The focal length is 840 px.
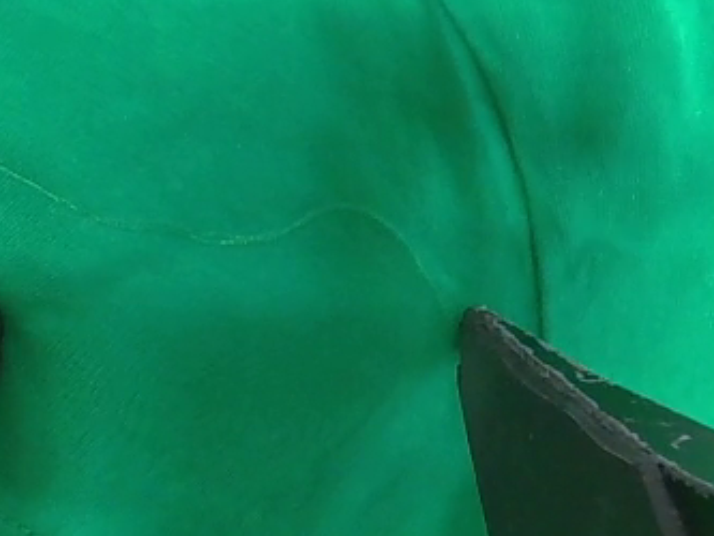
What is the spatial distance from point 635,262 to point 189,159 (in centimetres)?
8.9

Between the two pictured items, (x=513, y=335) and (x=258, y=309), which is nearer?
(x=513, y=335)

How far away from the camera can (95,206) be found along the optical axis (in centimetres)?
14.4

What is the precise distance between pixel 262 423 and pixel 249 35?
74 millimetres

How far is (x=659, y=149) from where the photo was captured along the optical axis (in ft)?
0.546

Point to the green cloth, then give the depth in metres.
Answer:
(284,26), 0.147 metres

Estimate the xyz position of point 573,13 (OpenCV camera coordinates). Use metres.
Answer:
(0.039, -0.047, 0.156)

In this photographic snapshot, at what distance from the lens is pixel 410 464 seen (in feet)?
0.573

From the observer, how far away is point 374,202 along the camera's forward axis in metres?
0.159

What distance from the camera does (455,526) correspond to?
7.10 inches

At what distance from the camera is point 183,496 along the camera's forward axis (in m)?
0.163

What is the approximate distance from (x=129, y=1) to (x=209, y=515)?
9.9 centimetres

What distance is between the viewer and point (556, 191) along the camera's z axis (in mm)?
163

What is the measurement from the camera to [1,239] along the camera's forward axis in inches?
5.50

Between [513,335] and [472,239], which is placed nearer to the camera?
[513,335]

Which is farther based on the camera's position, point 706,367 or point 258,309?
point 706,367

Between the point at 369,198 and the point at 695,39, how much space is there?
0.229ft

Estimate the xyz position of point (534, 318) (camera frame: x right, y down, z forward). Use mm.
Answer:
(34, 10, 170)
